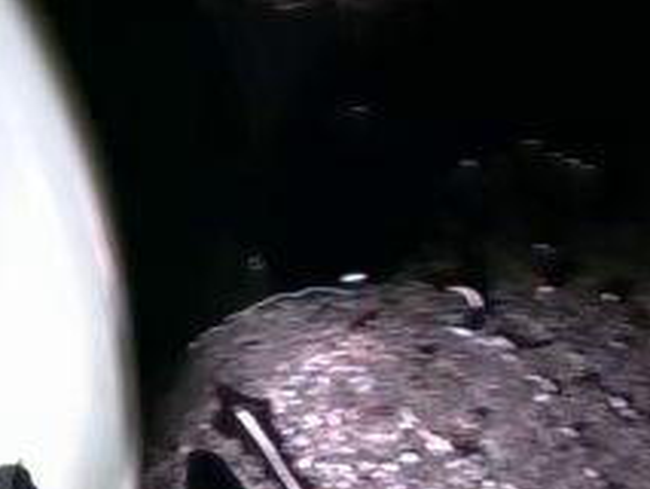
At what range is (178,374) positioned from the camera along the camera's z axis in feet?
0.40

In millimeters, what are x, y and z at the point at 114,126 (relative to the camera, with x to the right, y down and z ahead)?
(-24, -13, 111)

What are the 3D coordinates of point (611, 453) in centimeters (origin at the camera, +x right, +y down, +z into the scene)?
(2.9, 2.2, 11.6)

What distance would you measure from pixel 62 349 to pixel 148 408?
0.044ft

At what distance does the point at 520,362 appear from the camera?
113mm

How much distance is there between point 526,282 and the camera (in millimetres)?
110

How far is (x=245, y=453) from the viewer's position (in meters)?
0.12

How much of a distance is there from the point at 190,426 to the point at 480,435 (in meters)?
0.03

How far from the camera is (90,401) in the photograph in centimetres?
12.0

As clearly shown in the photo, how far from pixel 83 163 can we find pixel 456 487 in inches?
2.21

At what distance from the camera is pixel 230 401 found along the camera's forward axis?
12.2 cm

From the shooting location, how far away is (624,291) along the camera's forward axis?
0.11m

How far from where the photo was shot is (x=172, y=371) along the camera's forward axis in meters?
0.12
